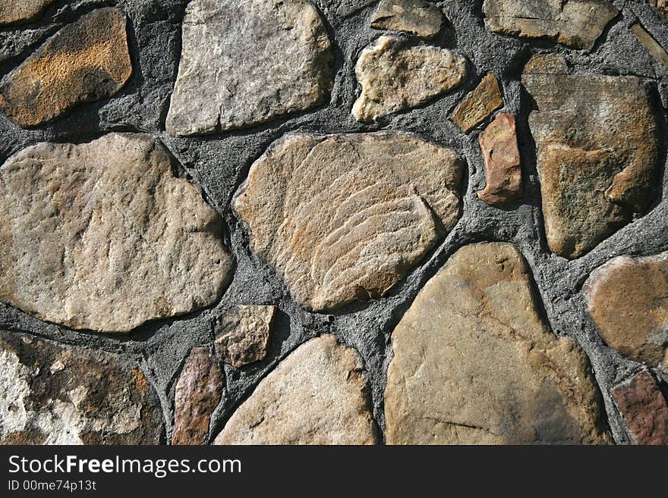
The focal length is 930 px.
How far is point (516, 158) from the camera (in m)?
1.109
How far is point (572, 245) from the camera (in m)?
1.112
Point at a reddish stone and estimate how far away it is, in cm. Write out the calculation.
Pixel: (500, 161)
Endpoints: (500, 114), (501, 203)
Apparent span = √((501 - 500)² + (203 - 114)²) = 89 px
True span ≈ 10.7 cm
Depth = focal length × true span / apparent span = 930 × 10.7 / 89 = 111.8 cm
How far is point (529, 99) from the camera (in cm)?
112.2
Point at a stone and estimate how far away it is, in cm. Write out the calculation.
Pixel: (349, 211)
Endpoints: (251, 233), (458, 186)
Apparent span = √((458 - 251)² + (233 - 186)²) = 212 px
True span ≈ 25.7 cm
Depth = focal length × true span / apparent span = 930 × 25.7 / 212 = 112.7 cm
